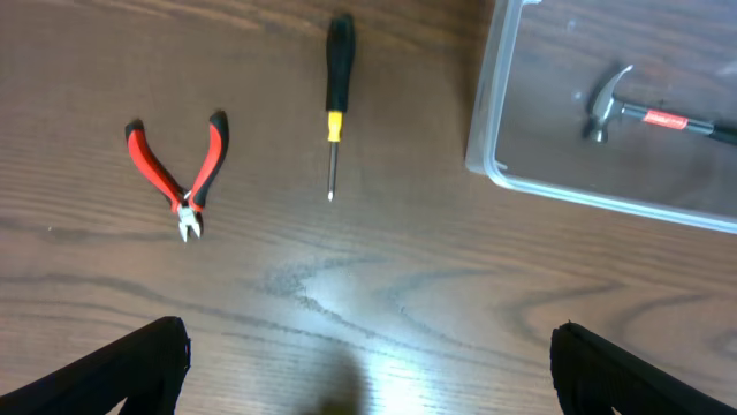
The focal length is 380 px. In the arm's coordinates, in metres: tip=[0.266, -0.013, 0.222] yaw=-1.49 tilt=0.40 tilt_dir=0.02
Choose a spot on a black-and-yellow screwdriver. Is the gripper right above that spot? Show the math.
Black-and-yellow screwdriver: pixel (341, 34)
Going straight down, the gripper lands at: (363, 230)
Error right in the picture ≈ -0.020 m
Error up in the picture ≈ 0.165 m
Picture right, in the arm's axes = (cos(yaw), sin(yaw)) = (cos(-1.49), sin(-1.49)) = (0.081, -0.997)
Picture up, in the arm's axes = (-sin(yaw), cos(yaw)) = (0.997, 0.081)
Move = error right × picture right + error up × picture up = -0.020 × (0.081, -0.997) + 0.165 × (0.997, 0.081) = (0.163, 0.033) m
New position = tip + move = (0.266, -0.013) + (0.163, 0.033) = (0.429, 0.020) m
Length of the move = √(0.163² + 0.033²) = 0.166 m
Lined up (within 0.02 m)? 0.166 ≥ 0.02, so no
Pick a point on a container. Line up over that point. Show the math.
Container: pixel (659, 174)
Going straight down, the gripper lands at: (363, 230)
Error right in the picture ≈ 0.260 m
Error up in the picture ≈ 0.052 m
Picture right, in the arm's axes = (cos(yaw), sin(yaw)) = (cos(-1.49), sin(-1.49)) = (0.081, -0.997)
Picture up, in the arm's axes = (-sin(yaw), cos(yaw)) = (0.997, 0.081)
Move = error right × picture right + error up × picture up = 0.260 × (0.081, -0.997) + 0.052 × (0.997, 0.081) = (0.073, -0.255) m
New position = tip + move = (0.266, -0.013) + (0.073, -0.255) = (0.339, -0.268) m
Length of the move = √(0.073² + (-0.255)²) = 0.265 m
Lined up before moving (within 0.02 m)? 0.265 ≥ 0.02, so no
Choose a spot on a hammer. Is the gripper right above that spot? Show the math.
Hammer: pixel (709, 128)
Going straight down, the gripper lands at: (363, 230)
Error right in the picture ≈ 0.300 m
Error up in the picture ≈ 0.092 m
Picture right, in the arm's axes = (cos(yaw), sin(yaw)) = (cos(-1.49), sin(-1.49)) = (0.081, -0.997)
Picture up, in the arm's axes = (-sin(yaw), cos(yaw)) = (0.997, 0.081)
Move = error right × picture right + error up × picture up = 0.300 × (0.081, -0.997) + 0.092 × (0.997, 0.081) = (0.116, -0.292) m
New position = tip + move = (0.266, -0.013) + (0.116, -0.292) = (0.382, -0.305) m
Length of the move = √(0.116² + (-0.292)²) = 0.314 m
Lined up (within 0.02 m)? 0.314 ≥ 0.02, so no
